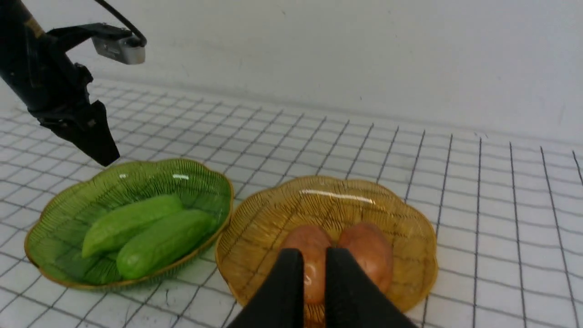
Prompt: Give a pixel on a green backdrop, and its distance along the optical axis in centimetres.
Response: I can't find the green backdrop in this picture.

